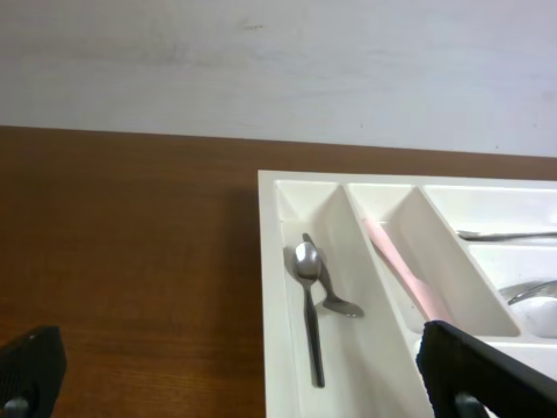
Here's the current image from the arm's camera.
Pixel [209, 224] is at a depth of forty-two centimetres.
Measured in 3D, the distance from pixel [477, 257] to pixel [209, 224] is twenty-eight centimetres.
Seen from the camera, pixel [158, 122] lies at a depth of sixty-three centimetres.
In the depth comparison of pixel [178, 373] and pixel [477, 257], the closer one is pixel [178, 373].
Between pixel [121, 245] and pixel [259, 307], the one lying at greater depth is pixel [121, 245].
